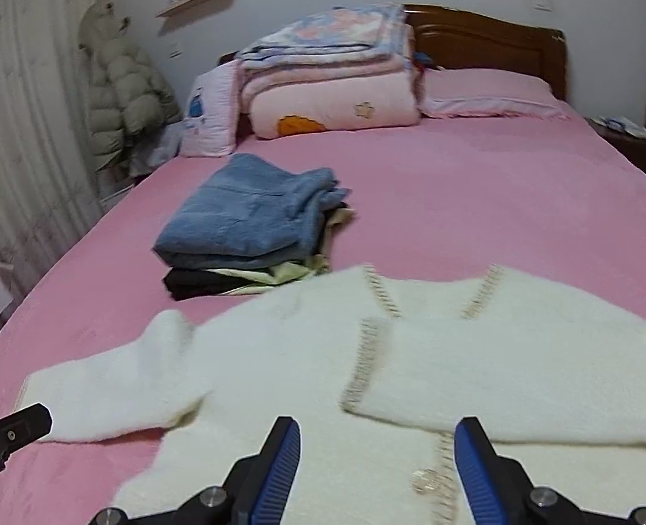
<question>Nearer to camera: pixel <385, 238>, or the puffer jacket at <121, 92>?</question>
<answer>pixel <385, 238></answer>
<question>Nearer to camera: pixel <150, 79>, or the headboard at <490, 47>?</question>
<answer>headboard at <490, 47></answer>
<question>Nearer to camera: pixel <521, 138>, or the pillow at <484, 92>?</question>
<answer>pixel <521, 138></answer>
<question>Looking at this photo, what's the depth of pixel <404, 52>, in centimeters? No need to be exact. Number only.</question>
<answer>117</answer>
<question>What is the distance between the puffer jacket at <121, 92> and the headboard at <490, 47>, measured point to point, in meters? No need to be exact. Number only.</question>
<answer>1.78</answer>
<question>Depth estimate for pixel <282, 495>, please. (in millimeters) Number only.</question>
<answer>87</answer>
